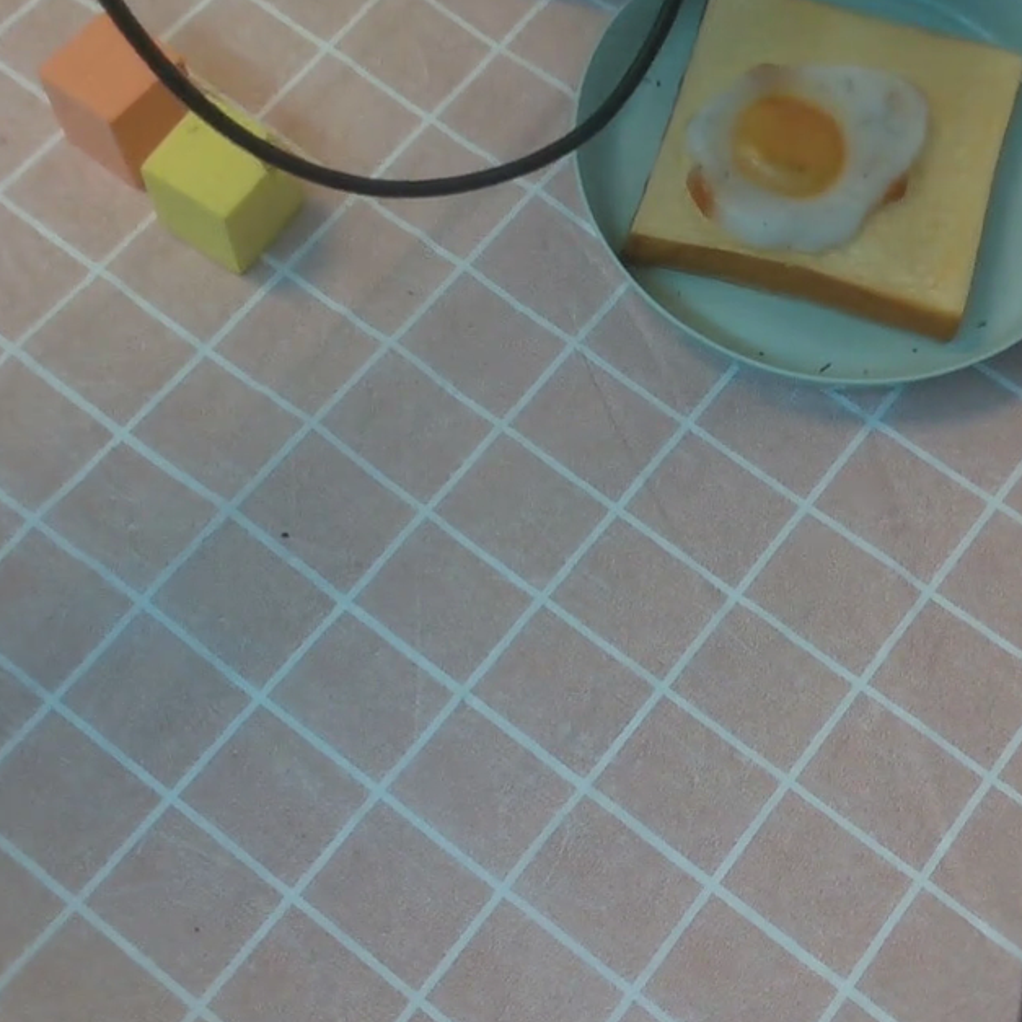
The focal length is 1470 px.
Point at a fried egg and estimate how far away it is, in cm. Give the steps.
Location: (807, 142)
Opposite edges: (689, 156), (913, 160)
Apparent size = √((913 - 689)² + (160 - 156)²) = 224 px
True size ≈ 7.5 cm
Distance from the camera = focal length · true size / apparent size = 1470 · 7.5 / 224 = 49.2 cm
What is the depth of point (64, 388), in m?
0.49
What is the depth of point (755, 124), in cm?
50.4
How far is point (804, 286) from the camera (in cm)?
50.2
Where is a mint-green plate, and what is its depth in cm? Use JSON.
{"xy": [784, 333], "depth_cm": 50.6}
